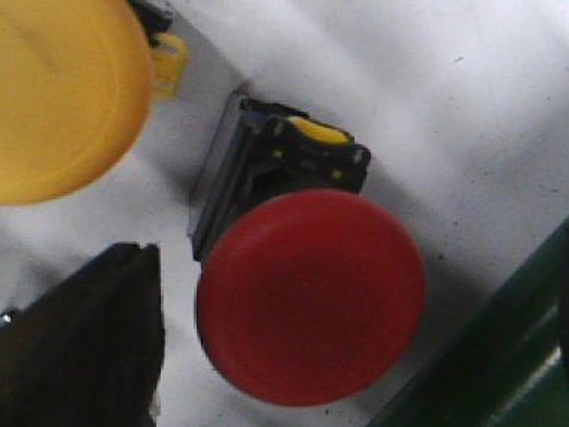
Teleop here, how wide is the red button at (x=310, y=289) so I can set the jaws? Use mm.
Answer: 37 millimeters.
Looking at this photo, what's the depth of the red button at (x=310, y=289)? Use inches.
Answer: 4.7 inches.
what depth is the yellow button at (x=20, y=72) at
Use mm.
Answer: 100 millimeters.
